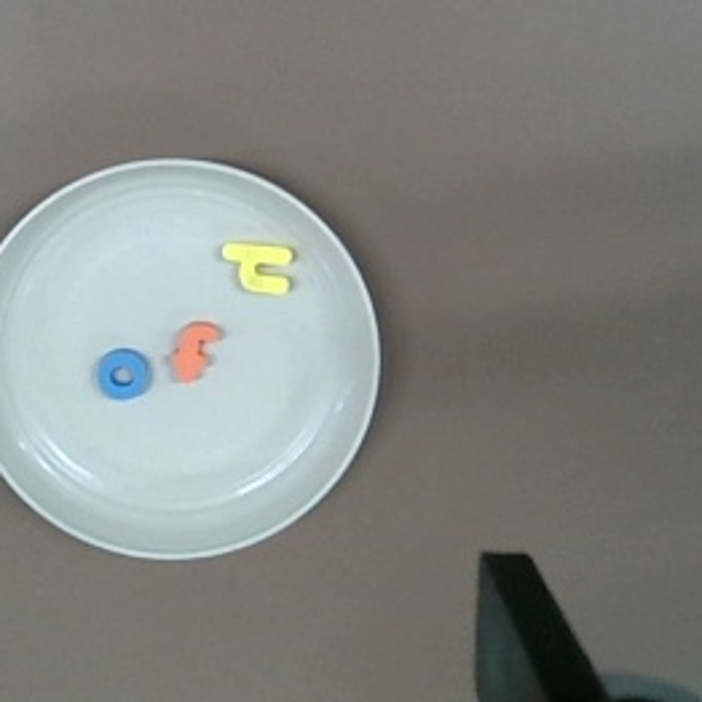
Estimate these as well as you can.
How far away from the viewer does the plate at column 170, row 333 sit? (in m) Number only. 0.51
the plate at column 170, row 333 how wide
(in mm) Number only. 198
